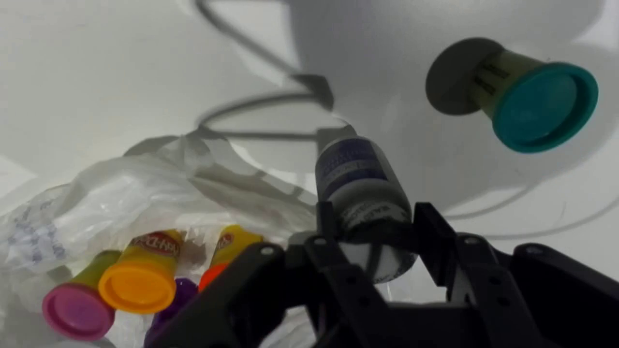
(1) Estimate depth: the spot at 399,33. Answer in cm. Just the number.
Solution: 22
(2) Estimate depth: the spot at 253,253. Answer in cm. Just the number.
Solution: 12
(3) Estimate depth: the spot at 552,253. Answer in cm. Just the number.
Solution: 12
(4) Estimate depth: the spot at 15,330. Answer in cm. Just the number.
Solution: 28
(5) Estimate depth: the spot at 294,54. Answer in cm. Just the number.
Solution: 22
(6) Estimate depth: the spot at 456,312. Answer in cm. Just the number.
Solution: 9
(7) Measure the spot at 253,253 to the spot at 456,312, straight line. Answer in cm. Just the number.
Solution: 6
